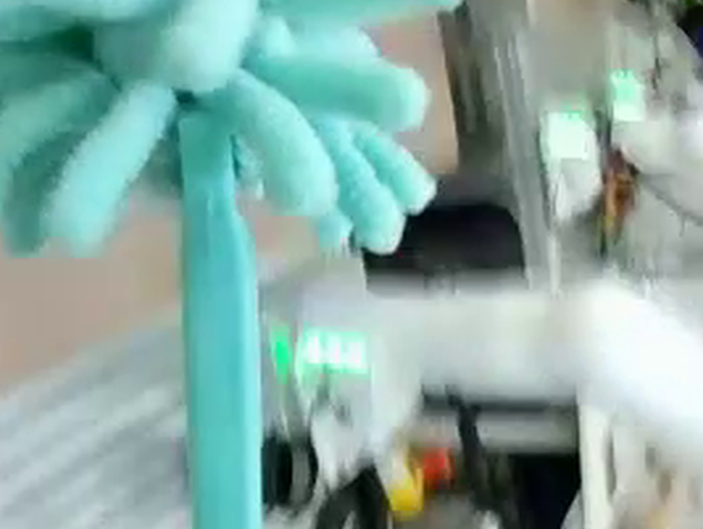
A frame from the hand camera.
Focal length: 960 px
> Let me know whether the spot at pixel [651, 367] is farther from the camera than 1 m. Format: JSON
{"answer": false}
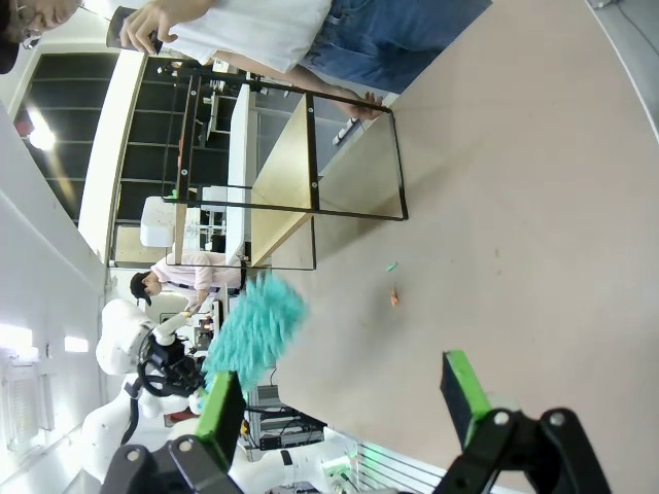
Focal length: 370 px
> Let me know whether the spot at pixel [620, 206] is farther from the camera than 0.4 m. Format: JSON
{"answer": false}
